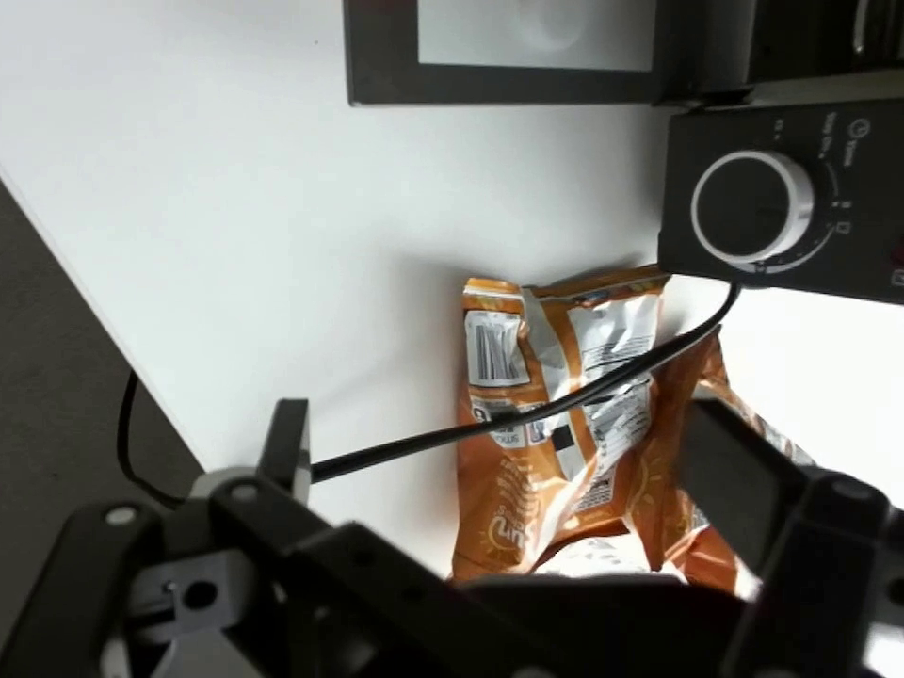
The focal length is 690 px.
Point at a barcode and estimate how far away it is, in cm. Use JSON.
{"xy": [491, 328], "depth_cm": 28.1}
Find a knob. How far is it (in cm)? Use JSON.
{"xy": [754, 196], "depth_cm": 26.2}
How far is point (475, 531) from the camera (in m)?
0.299
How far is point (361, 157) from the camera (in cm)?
27.1
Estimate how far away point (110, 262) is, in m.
0.244
